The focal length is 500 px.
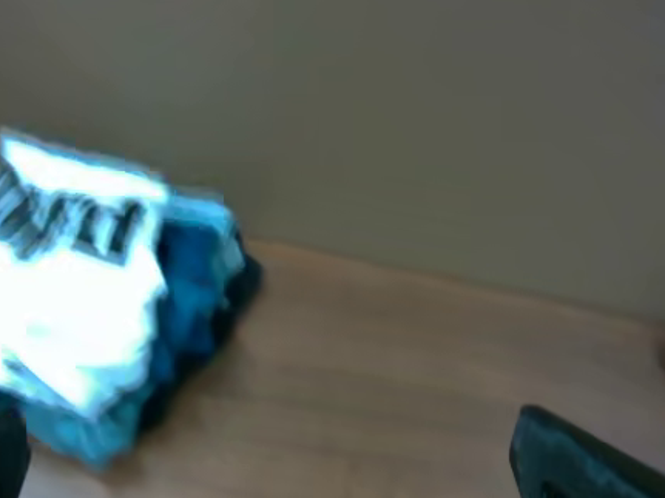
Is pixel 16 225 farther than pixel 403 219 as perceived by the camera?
No

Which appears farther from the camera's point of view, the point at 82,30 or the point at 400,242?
the point at 400,242

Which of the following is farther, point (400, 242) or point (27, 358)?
point (400, 242)

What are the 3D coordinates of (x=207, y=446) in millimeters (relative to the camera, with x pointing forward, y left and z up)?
(422, 108, -171)

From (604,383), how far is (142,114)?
61.1cm

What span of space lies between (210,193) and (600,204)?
0.458 meters

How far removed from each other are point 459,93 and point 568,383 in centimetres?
34.7

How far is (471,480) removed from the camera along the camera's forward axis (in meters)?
0.469

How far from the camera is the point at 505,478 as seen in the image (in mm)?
481

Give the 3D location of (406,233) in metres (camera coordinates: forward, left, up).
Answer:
(0.646, -0.091, 0.019)

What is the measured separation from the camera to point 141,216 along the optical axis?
1.404ft

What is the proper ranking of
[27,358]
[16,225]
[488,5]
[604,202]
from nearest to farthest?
1. [27,358]
2. [16,225]
3. [488,5]
4. [604,202]

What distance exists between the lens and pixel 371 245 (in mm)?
660

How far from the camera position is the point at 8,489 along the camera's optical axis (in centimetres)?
8.2

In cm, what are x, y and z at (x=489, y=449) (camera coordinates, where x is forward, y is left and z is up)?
(50.1, -15.0, -19.4)

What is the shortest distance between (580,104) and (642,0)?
0.097 metres

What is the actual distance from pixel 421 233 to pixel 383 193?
80 millimetres

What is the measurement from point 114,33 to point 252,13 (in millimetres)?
143

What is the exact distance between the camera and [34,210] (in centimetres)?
41.2

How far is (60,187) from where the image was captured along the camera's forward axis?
0.434m

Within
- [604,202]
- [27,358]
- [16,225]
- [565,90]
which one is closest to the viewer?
[27,358]

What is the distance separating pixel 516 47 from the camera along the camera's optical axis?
496 millimetres

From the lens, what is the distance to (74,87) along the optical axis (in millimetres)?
519
